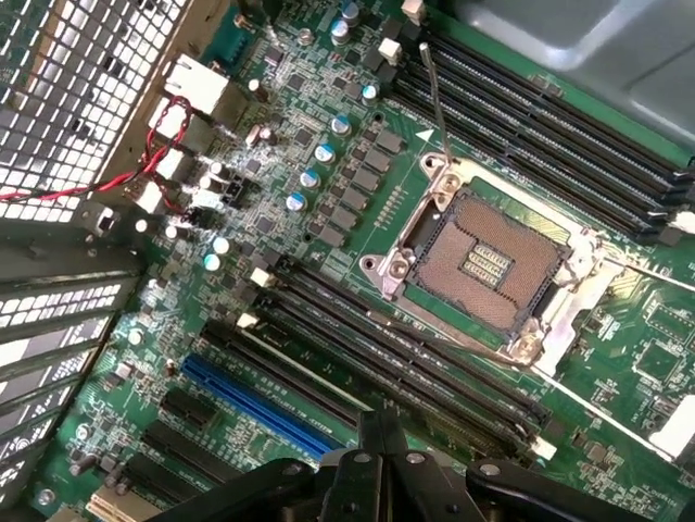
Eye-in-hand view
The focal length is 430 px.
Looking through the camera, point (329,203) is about 20.7 cm away.
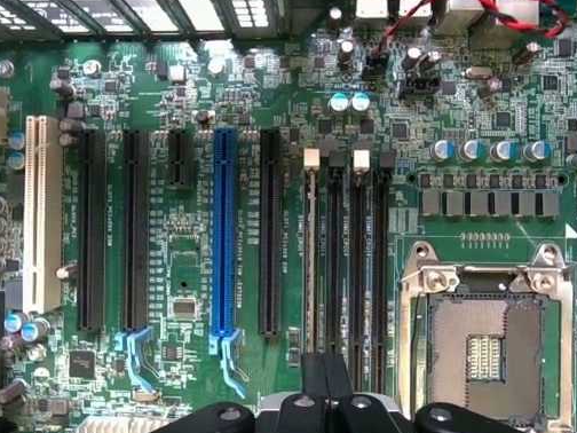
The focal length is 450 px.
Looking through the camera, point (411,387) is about 20.3 cm away.
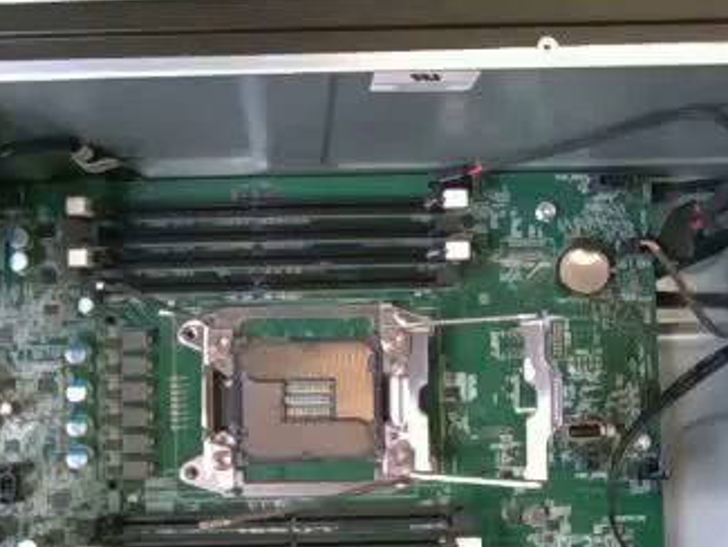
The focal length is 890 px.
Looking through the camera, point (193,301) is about 35.6 cm away.
